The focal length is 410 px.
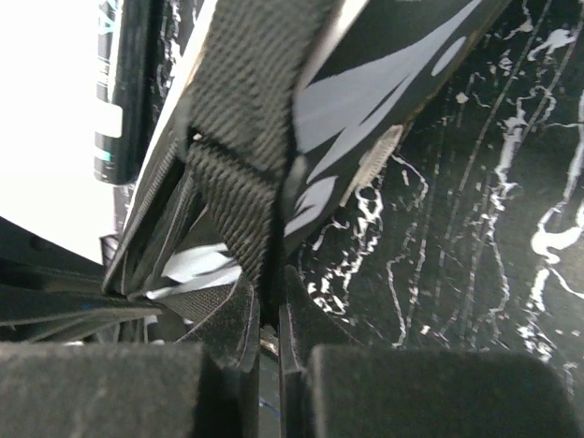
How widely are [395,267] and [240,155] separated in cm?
24.6

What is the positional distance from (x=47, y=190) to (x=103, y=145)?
0.223 m

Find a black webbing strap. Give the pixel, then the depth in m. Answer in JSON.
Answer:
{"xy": [249, 104], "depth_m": 0.088}

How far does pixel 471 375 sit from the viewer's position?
0.107 ft

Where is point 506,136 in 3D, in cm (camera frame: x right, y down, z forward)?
(12.8, -4.9, 24.5)

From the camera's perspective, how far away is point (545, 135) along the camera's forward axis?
230 mm

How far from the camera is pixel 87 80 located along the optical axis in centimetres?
69.0

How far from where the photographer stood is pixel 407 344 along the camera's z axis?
12.55 inches

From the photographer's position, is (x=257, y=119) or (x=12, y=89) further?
(x=12, y=89)

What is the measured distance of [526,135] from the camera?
0.778ft

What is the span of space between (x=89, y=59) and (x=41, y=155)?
185 mm

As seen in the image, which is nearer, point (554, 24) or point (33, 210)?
point (554, 24)

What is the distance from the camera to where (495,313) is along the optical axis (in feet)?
0.873

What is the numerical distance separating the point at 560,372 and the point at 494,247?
0.082m

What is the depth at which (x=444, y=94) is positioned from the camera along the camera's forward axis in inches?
10.49

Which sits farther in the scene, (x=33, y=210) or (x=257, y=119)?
(x=33, y=210)

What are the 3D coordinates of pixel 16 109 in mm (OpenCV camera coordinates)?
(-442, -177, 627)

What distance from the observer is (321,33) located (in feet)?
0.258
